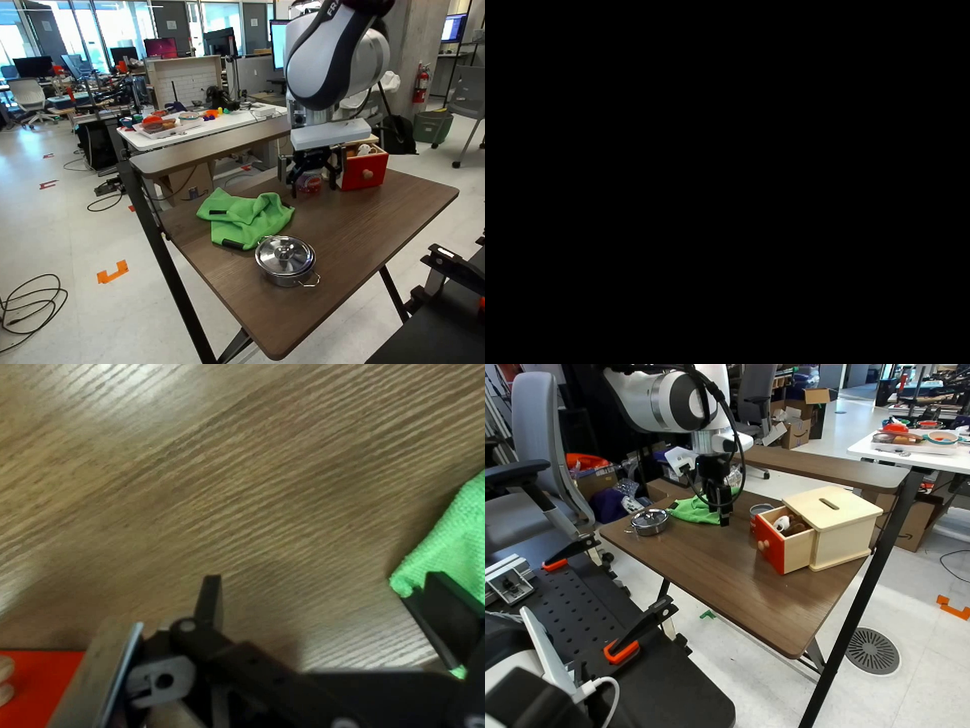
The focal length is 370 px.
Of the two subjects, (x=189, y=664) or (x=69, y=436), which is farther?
(x=69, y=436)

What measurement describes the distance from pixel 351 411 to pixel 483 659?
5.22 inches

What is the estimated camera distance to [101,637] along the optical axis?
0.355ft

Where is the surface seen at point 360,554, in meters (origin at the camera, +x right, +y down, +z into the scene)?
(0.066, 0.005, 0.202)

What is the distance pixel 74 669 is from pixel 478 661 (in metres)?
0.209

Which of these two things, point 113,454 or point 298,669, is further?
point 298,669

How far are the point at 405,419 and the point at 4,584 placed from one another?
24.7 cm

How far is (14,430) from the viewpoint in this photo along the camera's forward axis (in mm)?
203

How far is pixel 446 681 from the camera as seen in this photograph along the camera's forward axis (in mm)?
89

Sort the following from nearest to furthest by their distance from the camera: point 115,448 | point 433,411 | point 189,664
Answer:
point 189,664, point 433,411, point 115,448

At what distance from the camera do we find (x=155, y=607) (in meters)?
0.227

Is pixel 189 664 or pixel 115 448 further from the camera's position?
pixel 115 448

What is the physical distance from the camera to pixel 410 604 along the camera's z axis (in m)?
0.202

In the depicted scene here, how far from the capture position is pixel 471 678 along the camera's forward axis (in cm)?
7.9

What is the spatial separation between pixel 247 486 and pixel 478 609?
0.121 metres

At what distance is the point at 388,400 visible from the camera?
0.177m

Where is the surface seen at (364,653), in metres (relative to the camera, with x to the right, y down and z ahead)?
(0.074, 0.065, 0.222)

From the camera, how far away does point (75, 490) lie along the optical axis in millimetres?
209

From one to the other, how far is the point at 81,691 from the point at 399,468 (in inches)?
6.67

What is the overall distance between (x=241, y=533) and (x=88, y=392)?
0.347 feet

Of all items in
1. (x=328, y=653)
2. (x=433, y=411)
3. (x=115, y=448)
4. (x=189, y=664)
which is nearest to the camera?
(x=189, y=664)

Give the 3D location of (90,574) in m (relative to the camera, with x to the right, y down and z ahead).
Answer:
(-0.090, 0.017, 0.225)

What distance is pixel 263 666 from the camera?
0.088 m
